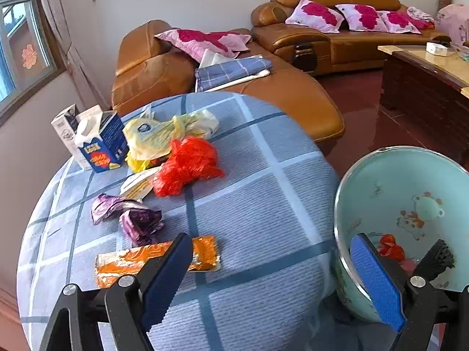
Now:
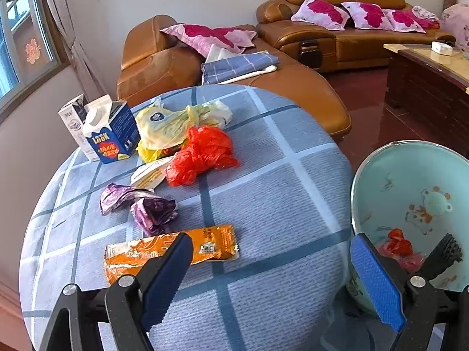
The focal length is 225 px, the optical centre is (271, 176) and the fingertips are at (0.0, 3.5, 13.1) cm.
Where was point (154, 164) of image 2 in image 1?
[142, 174]
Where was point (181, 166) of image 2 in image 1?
[167, 177]
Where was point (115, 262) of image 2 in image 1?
[105, 271]
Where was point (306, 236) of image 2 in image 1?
[286, 248]
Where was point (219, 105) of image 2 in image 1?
[206, 114]
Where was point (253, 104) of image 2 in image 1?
[240, 112]
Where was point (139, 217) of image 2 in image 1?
[127, 228]
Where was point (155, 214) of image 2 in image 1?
[141, 225]
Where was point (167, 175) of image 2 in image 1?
[154, 186]
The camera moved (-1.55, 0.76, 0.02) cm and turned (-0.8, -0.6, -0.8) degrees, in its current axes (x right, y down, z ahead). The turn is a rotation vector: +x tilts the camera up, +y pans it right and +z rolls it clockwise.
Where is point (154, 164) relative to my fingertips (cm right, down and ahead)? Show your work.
Match in image 1: (142, 174)
Lens distortion: too large to triangulate
Depth ≈ 26.3 cm
Right of the camera ≈ -15.2 cm
Down from the camera ≈ -1.6 cm
From the fingertips = (right, down, depth) − fingertips = (-15.2, -1.6, 26.3) − (0.0, 3.5, 13.1) = (-15.2, -5.1, 13.2) cm
Between the fingers? no
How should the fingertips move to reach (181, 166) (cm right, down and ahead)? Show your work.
Match in image 1: (167, 177)
Lens distortion: too large to triangulate
Depth ≈ 24.1 cm
Right of the camera ≈ -10.2 cm
Down from the camera ≈ -1.1 cm
From the fingertips = (right, down, depth) − fingertips = (-10.2, -1.1, 24.1) − (0.0, 3.5, 13.1) = (-10.2, -4.6, 11.0) cm
Between the fingers? no
